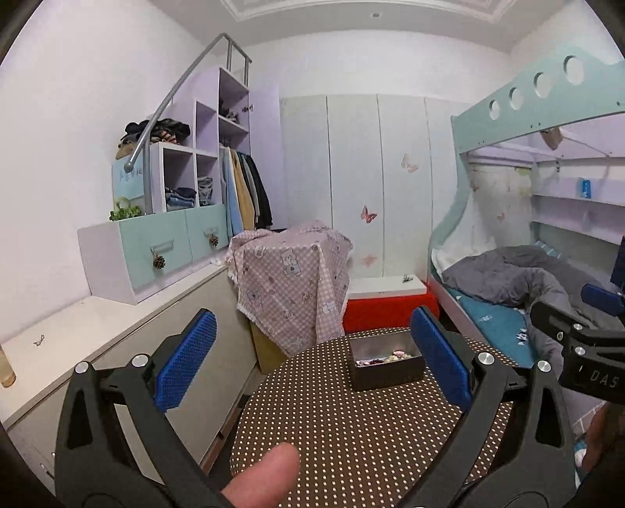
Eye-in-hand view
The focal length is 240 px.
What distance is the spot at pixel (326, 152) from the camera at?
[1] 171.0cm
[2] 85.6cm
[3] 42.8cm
1

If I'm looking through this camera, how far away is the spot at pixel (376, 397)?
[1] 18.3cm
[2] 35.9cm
2

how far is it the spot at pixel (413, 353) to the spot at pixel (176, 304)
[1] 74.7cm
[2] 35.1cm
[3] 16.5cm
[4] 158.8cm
1

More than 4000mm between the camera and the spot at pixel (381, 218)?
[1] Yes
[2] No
2

